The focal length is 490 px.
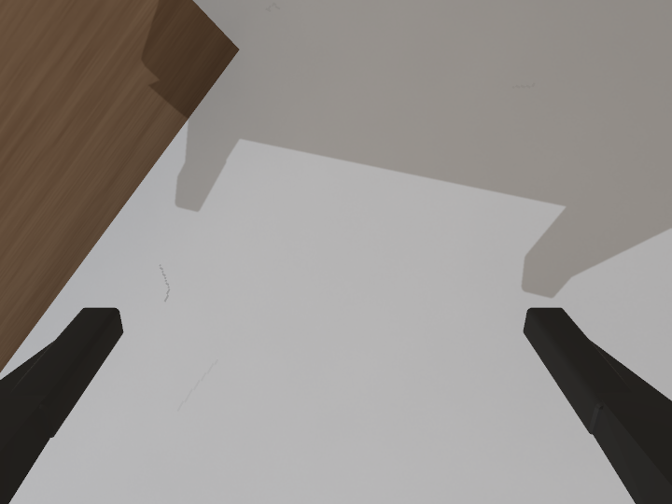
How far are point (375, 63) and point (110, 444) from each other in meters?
0.15

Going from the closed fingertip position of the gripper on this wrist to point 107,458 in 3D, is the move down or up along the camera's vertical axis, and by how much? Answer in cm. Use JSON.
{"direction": "down", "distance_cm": 5.1}

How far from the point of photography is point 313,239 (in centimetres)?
15.0

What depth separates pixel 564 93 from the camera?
136 millimetres

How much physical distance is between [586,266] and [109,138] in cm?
13.6

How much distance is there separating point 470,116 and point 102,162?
107 millimetres

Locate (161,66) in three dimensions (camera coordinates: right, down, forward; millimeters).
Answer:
(-48, -51, 136)

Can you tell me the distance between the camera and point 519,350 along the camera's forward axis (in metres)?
0.14

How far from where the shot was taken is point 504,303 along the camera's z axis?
137 mm

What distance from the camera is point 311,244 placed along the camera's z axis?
15.1 cm

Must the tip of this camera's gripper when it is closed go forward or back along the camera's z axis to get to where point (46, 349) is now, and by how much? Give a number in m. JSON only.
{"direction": "back", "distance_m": 0.018}

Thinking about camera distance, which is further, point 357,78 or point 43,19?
point 357,78

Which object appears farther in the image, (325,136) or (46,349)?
(325,136)

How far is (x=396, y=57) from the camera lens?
147 mm

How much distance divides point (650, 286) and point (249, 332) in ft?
0.37

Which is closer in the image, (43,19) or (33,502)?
(43,19)

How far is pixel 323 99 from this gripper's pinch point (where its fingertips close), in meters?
0.07

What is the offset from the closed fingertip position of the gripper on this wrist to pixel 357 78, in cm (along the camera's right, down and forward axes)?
(0.9, -6.9, 2.6)

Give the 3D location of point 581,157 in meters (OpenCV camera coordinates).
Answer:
(0.067, -0.026, 0.134)

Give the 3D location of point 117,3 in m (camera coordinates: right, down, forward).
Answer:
(-0.050, -0.057, 0.113)

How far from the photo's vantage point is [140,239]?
6.45 inches

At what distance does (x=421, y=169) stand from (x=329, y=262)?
38 millimetres

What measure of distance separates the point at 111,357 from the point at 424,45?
140mm

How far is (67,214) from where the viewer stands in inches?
5.78

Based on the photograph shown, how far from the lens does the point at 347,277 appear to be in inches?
5.81
